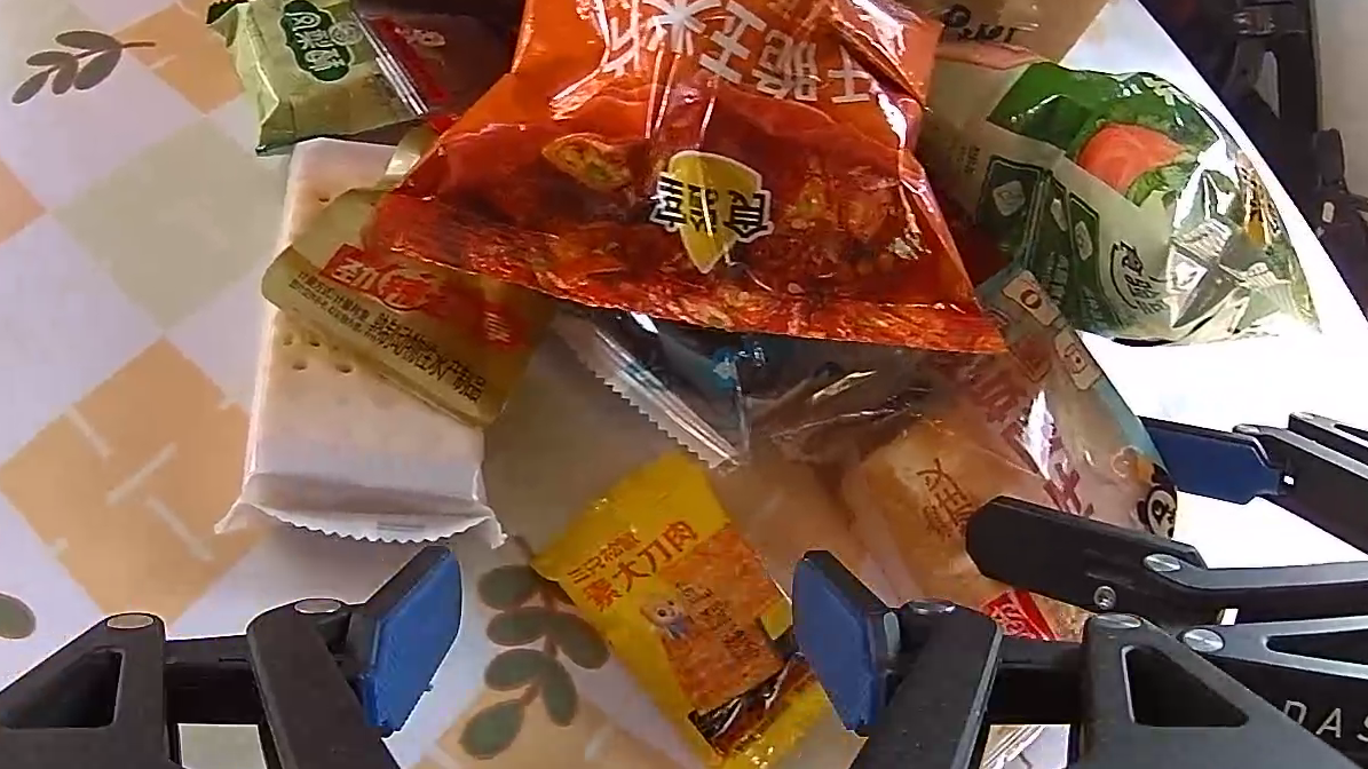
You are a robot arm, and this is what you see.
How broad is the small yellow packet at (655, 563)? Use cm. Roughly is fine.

4 centimetres

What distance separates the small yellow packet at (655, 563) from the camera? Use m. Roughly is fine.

0.18 metres

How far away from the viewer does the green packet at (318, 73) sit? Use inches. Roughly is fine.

9 inches

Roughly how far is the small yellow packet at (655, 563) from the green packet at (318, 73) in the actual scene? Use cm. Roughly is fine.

16 centimetres

